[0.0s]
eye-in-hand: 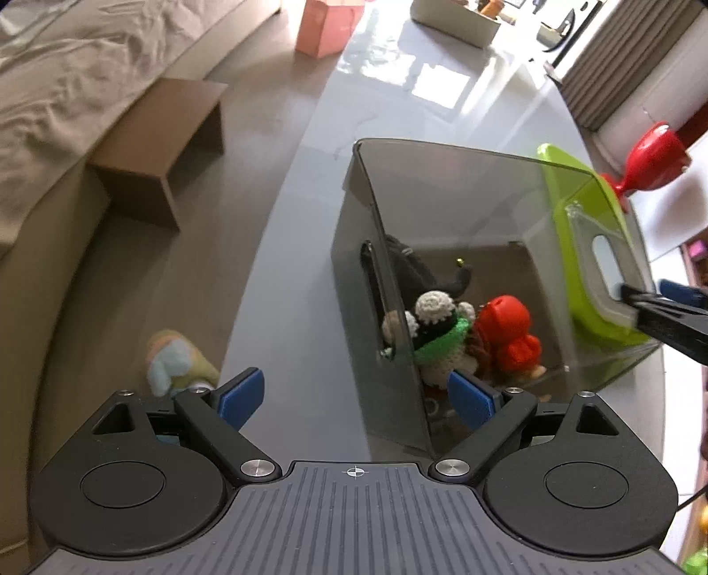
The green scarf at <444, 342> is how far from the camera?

0.229 m.

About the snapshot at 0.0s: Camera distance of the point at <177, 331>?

0.615 m.

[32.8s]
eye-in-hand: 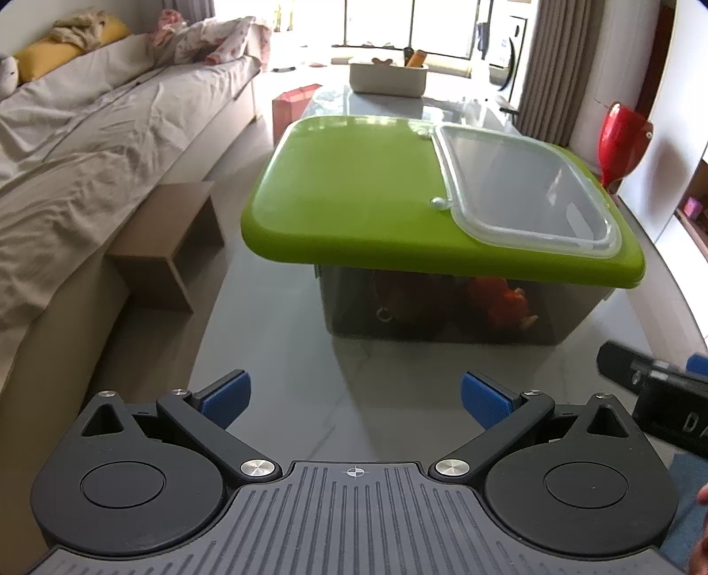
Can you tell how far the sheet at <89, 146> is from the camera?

0.633 m.

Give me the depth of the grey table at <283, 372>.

0.310 m.

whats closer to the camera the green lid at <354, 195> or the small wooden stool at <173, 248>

The green lid.

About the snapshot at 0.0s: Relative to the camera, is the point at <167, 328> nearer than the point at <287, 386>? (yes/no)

No.

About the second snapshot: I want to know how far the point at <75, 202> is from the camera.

0.513 m.

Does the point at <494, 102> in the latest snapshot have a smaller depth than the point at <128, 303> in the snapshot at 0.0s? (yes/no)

No.

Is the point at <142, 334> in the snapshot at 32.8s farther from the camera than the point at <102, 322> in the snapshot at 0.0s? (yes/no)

Yes.

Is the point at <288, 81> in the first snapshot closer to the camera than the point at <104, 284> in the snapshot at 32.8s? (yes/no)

No.

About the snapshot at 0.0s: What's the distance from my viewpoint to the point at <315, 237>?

0.333 m.

